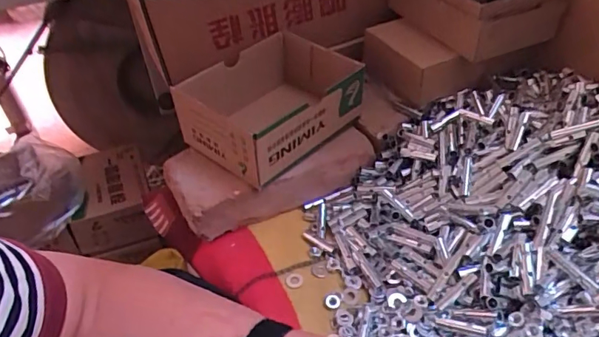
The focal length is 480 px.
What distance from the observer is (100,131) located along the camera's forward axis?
114.1 cm

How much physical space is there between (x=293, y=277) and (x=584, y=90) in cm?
35.1

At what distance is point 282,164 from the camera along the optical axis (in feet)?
1.71

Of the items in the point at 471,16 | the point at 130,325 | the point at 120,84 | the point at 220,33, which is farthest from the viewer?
the point at 120,84

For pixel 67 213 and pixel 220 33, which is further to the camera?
pixel 67 213

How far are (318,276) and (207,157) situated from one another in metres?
0.18

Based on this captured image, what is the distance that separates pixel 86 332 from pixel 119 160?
0.60 metres

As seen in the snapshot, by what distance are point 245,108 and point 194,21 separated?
124mm

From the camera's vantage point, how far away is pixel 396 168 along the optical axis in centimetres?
56.1

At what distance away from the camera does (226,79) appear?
1.932 feet

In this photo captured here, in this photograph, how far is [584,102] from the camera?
0.48m

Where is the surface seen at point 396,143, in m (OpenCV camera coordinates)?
(0.116, -0.029, 0.576)

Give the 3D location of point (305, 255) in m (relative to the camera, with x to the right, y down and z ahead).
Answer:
(0.007, 0.091, 0.506)

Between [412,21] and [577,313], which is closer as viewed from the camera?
[577,313]

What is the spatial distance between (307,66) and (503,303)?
366 mm

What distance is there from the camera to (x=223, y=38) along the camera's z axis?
0.61m

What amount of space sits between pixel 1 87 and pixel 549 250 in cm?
144.4

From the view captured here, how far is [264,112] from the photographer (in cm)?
64.2

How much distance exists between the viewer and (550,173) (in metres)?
0.46

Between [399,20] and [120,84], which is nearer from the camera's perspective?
[399,20]

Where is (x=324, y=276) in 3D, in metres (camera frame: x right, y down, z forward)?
(0.025, 0.109, 0.488)

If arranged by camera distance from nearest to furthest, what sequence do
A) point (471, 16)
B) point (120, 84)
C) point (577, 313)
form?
point (577, 313), point (471, 16), point (120, 84)

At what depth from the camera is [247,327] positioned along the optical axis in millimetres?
323
